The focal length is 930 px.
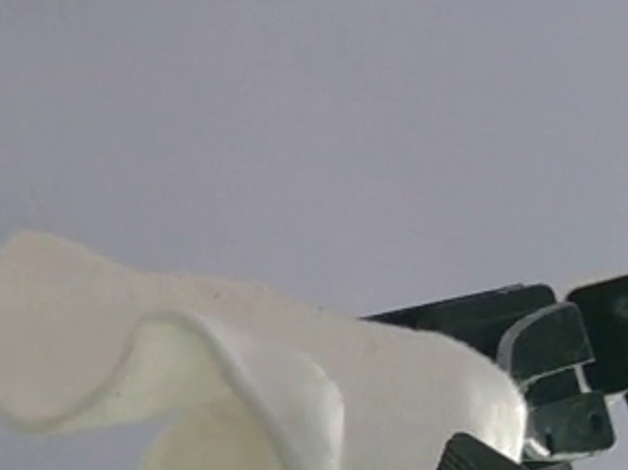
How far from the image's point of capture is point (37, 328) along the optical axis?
0.631 ft

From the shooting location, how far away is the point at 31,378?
7.24 inches

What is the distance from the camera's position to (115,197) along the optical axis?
0.77 meters

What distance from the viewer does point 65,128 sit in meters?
0.75

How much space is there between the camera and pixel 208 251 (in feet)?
2.60

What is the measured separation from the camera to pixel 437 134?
2.789 feet

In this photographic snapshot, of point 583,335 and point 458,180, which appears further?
point 458,180

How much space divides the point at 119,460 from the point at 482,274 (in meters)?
0.37

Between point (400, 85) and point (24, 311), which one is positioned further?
point (400, 85)

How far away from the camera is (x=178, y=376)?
0.625 feet

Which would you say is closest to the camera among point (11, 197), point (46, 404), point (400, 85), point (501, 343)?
point (46, 404)

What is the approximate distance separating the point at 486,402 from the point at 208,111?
0.61m

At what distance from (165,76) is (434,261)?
0.29 metres

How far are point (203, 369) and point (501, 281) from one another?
712 mm

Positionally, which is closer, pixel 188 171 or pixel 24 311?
pixel 24 311

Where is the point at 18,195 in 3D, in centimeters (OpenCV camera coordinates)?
(-24.2, -3.3, 74.2)

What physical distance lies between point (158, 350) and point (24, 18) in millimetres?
617

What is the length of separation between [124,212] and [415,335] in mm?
583

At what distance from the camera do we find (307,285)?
32.40 inches

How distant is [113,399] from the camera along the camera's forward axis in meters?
0.18

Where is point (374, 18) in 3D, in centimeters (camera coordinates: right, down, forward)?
(4.9, -18.3, 82.7)

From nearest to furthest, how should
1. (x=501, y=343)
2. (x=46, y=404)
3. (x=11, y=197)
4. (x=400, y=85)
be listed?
1. (x=46, y=404)
2. (x=501, y=343)
3. (x=11, y=197)
4. (x=400, y=85)

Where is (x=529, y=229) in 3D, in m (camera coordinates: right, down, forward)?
(0.195, -0.003, 0.882)
